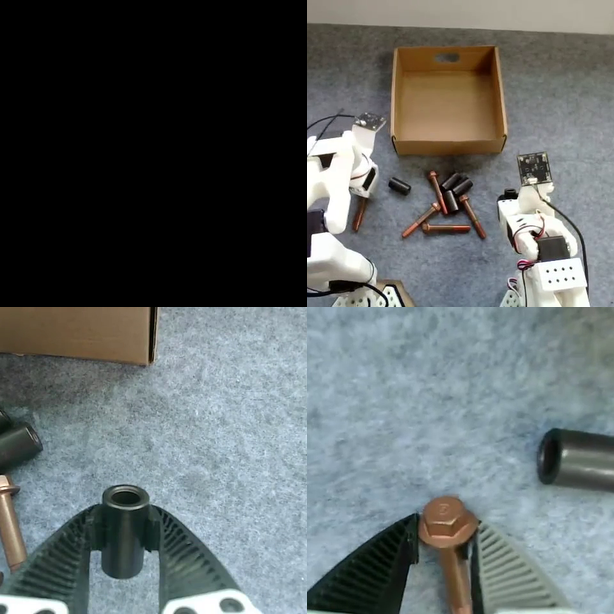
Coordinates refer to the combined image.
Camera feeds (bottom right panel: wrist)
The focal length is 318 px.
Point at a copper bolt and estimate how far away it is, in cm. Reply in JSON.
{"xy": [450, 554], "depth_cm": 11.8}
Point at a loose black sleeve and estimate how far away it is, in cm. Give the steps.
Location: (598, 463)
Edges: (597, 489), (603, 435)
Size in the image = √((603 - 597)² + (489 - 435)²) = 54 px
Real size ≈ 1.9 cm
Distance = focal length · real size / size in the image = 318 · 1.9 / 54 = 11.2 cm
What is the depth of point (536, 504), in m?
0.133
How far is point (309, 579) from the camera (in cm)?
14.9
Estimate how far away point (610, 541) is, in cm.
14.0
